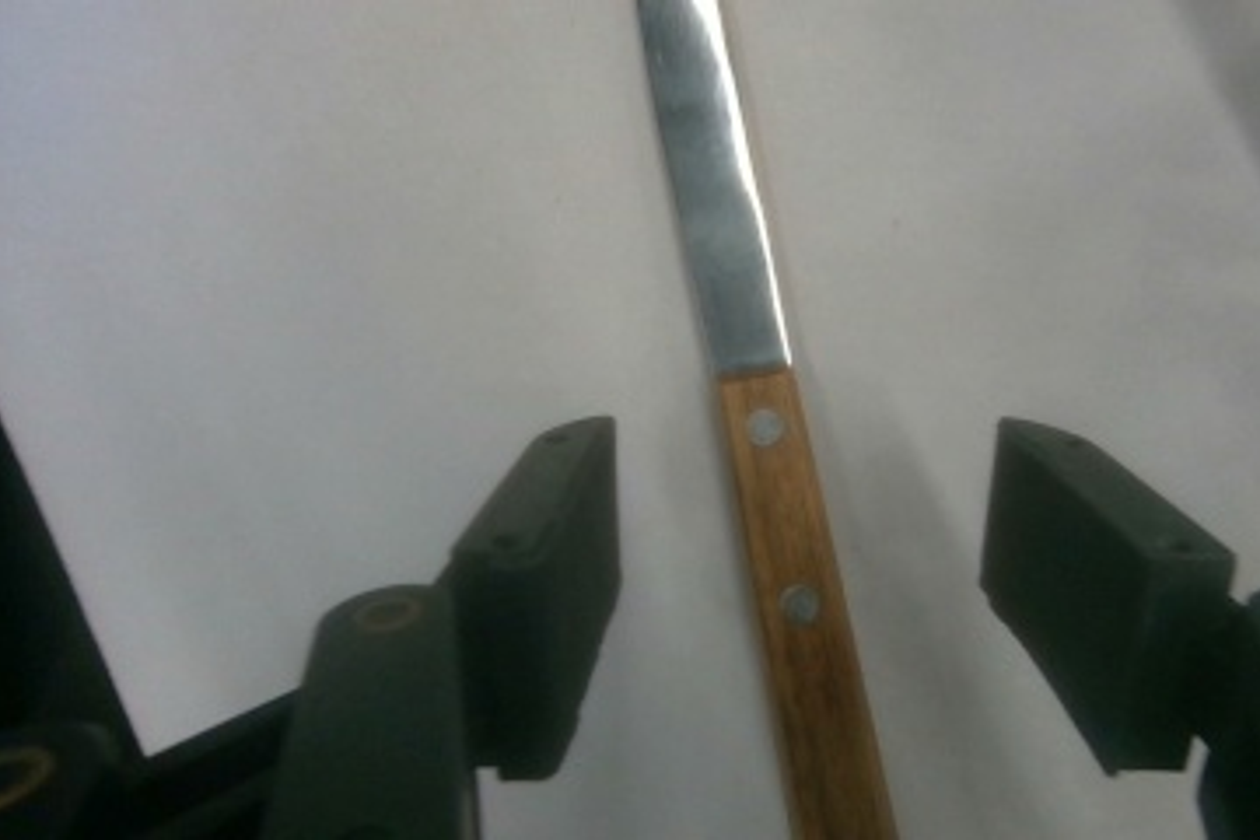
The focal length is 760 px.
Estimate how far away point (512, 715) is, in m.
0.07
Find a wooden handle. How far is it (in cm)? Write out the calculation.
Location: (813, 680)
Edge pixels: (760, 618), (846, 601)
Size in pixels = √((846 - 760)² + (618 - 601)²) = 88 px
Real size ≈ 1.4 cm
Depth = focal length · real size / size in pixels = 760 · 1.4 / 88 = 12.1 cm
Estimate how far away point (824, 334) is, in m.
0.13
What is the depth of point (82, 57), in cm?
13.9
